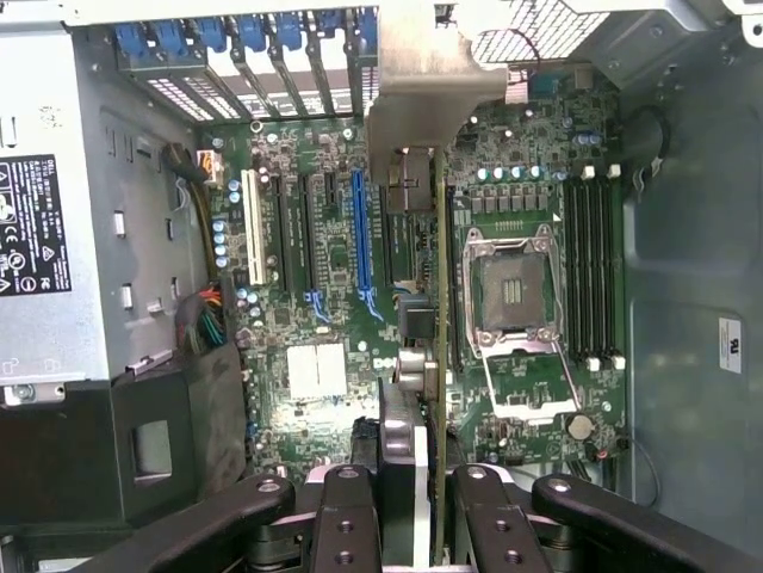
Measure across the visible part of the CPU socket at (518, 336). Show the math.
Actual size ≈ 13.7 cm
Edges: (505, 239), (530, 421)
Size in pixels = √((530 - 505)² + (421 - 239)²) = 184 px
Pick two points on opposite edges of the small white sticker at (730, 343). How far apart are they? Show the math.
Actual size ≈ 2.9 cm
Edges: (730, 320), (730, 370)
Size in pixels = 370 - 320 = 50 px
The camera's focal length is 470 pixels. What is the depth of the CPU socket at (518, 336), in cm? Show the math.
Distance = focal length × actual size / size in pixels = 470 × 13.7 / 184 = 35.0 cm
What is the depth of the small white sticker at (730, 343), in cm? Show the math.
Distance = focal length × actual size / size in pixels = 470 × 2.9 / 50 = 27.3 cm
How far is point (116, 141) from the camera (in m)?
0.245
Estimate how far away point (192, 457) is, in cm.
25.8
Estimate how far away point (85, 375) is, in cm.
22.4
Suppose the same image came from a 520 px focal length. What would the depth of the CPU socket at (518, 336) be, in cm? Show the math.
Distance = focal length × actual size / size in pixels = 520 × 13.7 / 184 = 38.7 cm
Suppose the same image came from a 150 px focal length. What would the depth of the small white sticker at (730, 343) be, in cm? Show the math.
Distance = focal length × actual size / size in pixels = 150 × 2.9 / 50 = 8.7 cm
